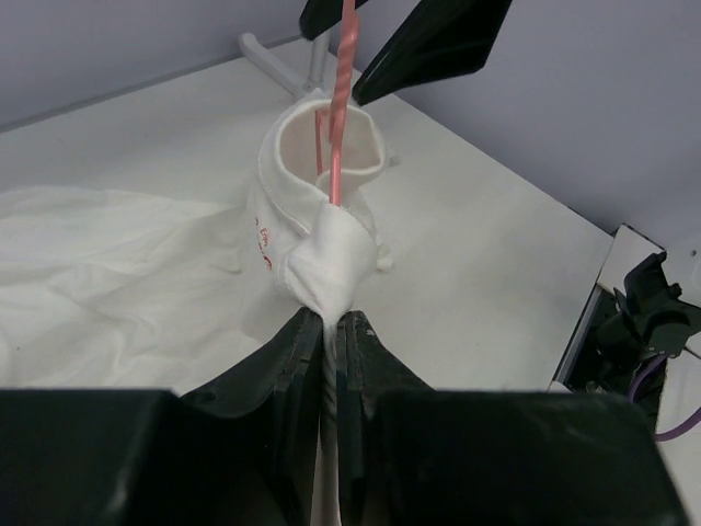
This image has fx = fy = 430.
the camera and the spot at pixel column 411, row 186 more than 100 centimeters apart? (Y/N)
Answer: N
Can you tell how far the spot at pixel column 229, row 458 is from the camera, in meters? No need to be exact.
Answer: 0.05 meters
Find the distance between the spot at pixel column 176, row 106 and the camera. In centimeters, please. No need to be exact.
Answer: 63 centimeters
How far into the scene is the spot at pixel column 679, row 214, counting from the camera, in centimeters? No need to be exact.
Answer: 68 centimeters
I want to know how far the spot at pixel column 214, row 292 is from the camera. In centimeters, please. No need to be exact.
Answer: 46 centimeters
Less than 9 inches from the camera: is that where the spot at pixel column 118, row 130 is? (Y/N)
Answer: N
